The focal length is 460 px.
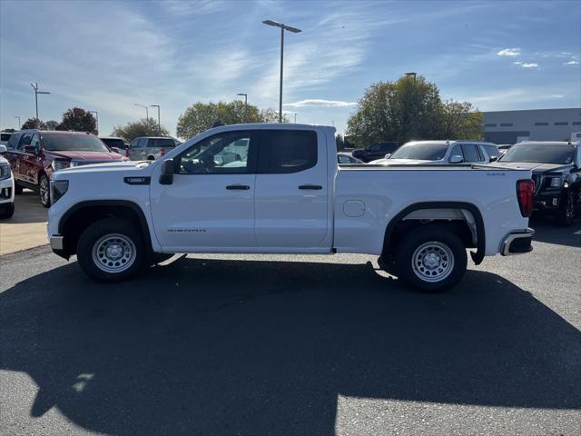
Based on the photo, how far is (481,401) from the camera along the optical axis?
3.28 metres

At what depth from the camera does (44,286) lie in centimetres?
575

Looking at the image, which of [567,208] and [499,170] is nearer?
[499,170]

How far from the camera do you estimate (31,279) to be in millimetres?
6070

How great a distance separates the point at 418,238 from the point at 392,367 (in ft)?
6.83

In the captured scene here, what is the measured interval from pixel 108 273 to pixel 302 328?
273 centimetres

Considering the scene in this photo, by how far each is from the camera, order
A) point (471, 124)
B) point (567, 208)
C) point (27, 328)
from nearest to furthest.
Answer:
point (27, 328), point (567, 208), point (471, 124)

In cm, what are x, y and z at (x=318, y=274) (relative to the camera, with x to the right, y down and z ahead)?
(38, 77, 633)

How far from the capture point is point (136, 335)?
4320 mm

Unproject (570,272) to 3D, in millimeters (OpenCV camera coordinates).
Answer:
(4016, 774, 6664)

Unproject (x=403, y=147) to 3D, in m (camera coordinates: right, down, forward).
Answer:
(3.37, -2.10, 13.84)

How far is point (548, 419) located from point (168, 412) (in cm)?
252

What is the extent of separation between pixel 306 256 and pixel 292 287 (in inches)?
61.9

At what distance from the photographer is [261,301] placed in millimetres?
5266

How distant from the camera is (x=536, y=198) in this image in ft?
33.0

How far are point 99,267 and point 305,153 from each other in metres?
2.91

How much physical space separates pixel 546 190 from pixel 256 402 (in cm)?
917

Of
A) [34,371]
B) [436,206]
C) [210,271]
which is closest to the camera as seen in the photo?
[34,371]

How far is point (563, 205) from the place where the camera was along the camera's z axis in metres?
10.3

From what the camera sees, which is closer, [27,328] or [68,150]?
[27,328]

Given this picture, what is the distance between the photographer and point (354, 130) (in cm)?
4441

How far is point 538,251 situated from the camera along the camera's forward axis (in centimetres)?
805

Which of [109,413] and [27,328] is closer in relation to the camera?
[109,413]
